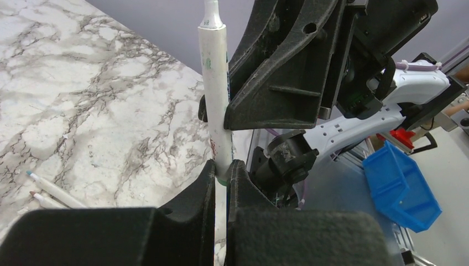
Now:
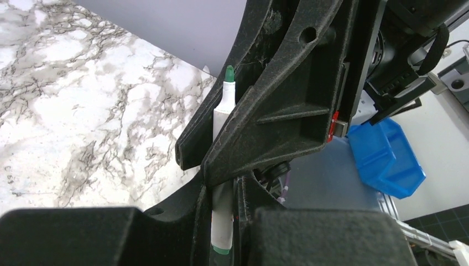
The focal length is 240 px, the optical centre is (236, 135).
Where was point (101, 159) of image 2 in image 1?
[153, 151]
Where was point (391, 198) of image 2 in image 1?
[407, 230]
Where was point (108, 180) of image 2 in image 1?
[157, 168]
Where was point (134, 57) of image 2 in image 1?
[181, 80]
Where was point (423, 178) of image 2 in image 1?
[440, 212]
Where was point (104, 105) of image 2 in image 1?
[158, 112]
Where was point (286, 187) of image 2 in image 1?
[302, 200]
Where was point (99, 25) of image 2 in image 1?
[158, 54]
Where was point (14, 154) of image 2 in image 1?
[94, 137]
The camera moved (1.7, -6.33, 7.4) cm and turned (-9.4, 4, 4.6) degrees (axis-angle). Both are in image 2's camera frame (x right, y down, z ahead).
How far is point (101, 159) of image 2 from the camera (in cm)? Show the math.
Match in image 1: (153, 151)
Lens distortion: small
Corrected for the turn = (153, 151) rotated by (9.4, -4, -4.6) degrees = (134, 119)
Shift in y = 119 - 159 = -40 px
Pixels from centre = 119 - 135 = -16 px
Depth = (focal length · move down - pixels from centre · move ahead) / shift = (240 · (-6.33) - (-16) · 7.4) / (-40) = (-1519.2 - (-118.4)) / (-40) = -1400.8 / (-40) = 35.0 cm
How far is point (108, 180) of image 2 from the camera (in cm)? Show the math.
Match in image 1: (157, 168)
Lens distortion: small
Corrected for the turn = (157, 168) rotated by (9.4, -4, -4.6) degrees = (140, 136)
Shift in y = 136 - 180 = -44 px
Pixels from centre = 136 - 135 = 1 px
Depth = (focal length · move down - pixels from centre · move ahead) / shift = (240 · (-6.33) - 1 · 7.4) / (-44) = (-1519.2 - 7.4) / (-44) = -1526.6 / (-44) = 34.7 cm
